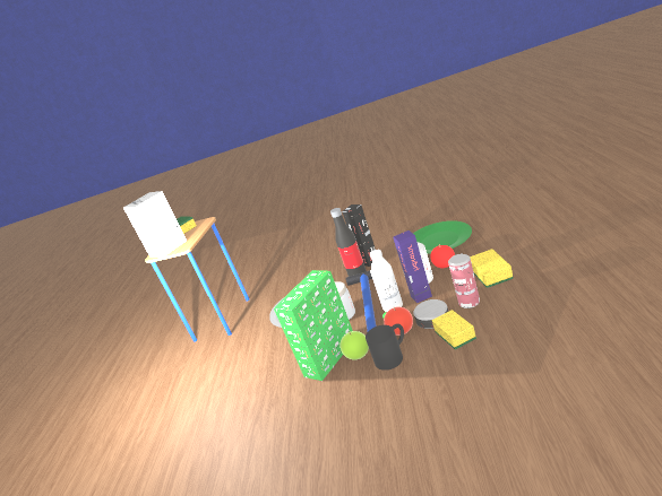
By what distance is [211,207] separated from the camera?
2847mm

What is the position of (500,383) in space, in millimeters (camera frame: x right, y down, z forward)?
(344, 275, 1039)

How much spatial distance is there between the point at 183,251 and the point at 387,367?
644 mm

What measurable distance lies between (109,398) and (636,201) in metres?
1.613

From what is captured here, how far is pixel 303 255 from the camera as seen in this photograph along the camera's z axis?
1.886 m

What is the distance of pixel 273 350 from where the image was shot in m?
1.403

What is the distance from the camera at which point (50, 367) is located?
68.70 inches

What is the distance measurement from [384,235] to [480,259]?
479 millimetres

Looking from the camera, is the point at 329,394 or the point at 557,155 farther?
the point at 557,155

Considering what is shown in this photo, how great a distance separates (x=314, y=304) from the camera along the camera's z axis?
1.195 metres

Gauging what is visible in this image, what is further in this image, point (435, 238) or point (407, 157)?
point (407, 157)

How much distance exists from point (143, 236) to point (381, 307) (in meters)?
0.692

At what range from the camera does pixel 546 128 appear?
2246mm

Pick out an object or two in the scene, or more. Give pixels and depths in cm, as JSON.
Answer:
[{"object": "sponge", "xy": [454, 329], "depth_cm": 117.6}, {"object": "bottle", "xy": [347, 245], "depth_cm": 155.5}, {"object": "box", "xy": [315, 323], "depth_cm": 119.9}]

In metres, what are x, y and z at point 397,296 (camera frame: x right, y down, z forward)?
(0.179, 0.131, 1.376)

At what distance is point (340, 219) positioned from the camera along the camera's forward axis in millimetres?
1535

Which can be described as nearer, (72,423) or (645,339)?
(645,339)

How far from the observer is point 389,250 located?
5.602ft
